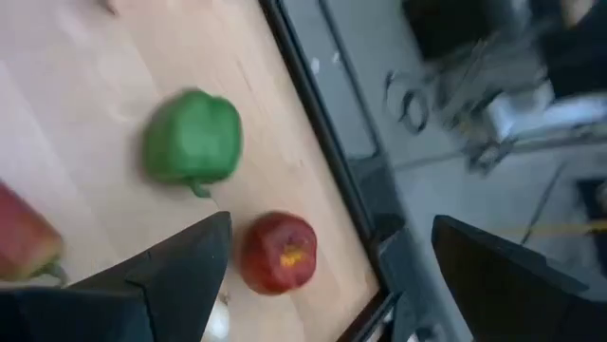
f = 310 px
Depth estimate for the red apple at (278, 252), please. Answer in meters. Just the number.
0.261

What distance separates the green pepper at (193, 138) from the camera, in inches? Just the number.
9.2

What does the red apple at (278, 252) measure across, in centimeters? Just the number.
6.7

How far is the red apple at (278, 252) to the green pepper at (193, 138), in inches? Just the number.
4.6

